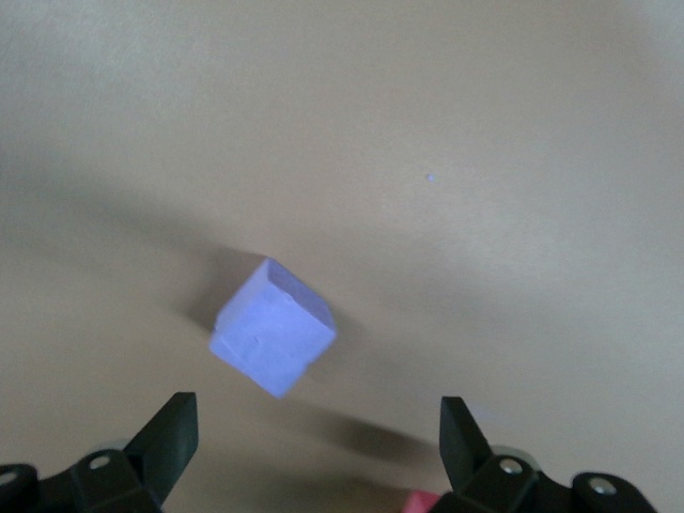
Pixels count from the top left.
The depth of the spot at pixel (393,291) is 33.2cm.
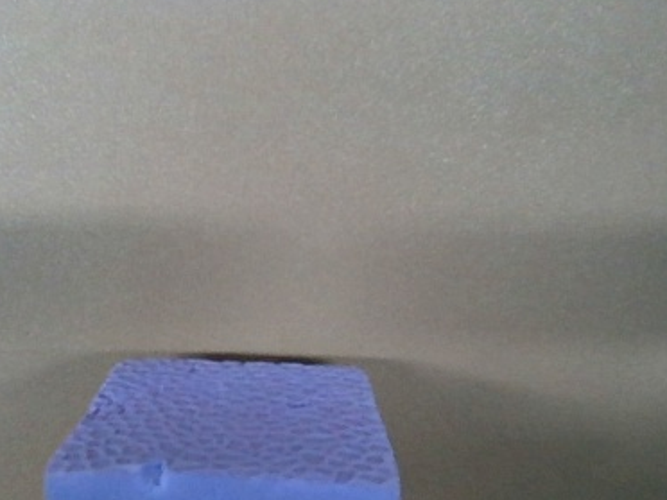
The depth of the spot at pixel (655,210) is 18.5cm.
